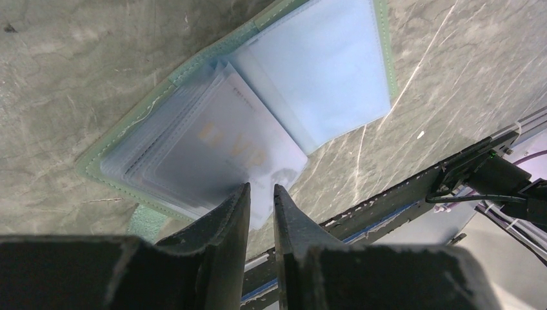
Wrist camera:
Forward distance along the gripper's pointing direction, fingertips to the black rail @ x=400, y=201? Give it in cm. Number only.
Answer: 11.2
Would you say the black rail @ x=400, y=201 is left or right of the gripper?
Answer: right
